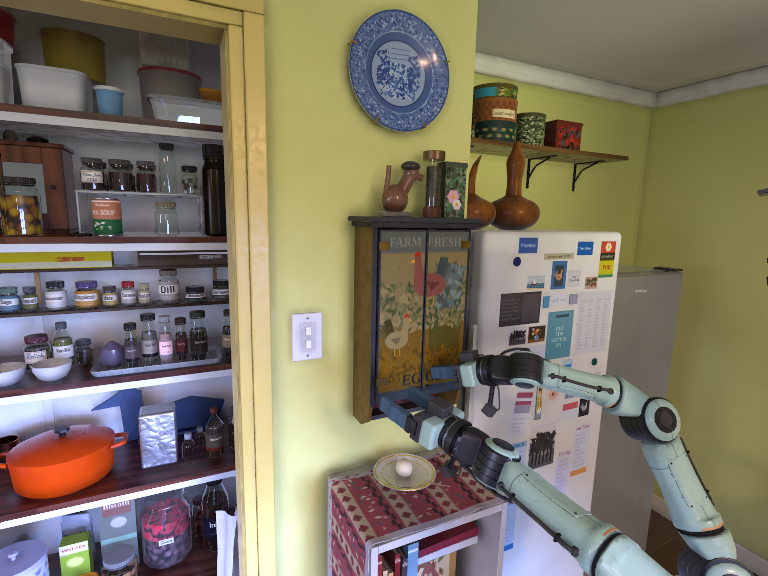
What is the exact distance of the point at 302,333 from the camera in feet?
3.33

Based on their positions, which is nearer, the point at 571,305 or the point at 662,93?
the point at 571,305

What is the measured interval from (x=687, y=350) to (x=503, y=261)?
185.8 centimetres

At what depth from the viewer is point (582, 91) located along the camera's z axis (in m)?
2.26

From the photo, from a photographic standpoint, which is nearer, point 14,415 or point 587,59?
point 14,415

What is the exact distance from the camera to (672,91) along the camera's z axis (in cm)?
241.8

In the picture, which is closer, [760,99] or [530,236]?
[530,236]

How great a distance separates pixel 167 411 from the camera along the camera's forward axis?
1.41 meters

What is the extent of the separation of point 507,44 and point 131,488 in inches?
86.59

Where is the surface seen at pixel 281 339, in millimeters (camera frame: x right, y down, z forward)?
(-240, 121, 1007)

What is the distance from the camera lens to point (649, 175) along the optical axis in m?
2.61

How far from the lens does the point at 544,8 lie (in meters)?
1.55

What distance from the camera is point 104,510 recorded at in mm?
1442

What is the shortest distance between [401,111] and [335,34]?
219 millimetres

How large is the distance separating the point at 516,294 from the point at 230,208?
34.43 inches

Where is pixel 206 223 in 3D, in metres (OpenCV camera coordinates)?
(-0.552, -0.201, 1.337)

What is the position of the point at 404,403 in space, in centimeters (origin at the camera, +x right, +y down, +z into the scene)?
(5.6, 31.4, 116.9)

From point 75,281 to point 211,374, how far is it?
1.932 ft

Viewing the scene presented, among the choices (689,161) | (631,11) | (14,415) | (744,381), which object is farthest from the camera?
(689,161)

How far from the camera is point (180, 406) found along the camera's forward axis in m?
1.64

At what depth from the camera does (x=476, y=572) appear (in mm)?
1105

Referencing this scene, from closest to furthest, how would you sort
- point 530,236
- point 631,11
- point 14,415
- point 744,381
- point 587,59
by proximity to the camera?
point 530,236
point 14,415
point 631,11
point 587,59
point 744,381

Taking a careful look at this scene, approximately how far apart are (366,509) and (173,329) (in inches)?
41.26
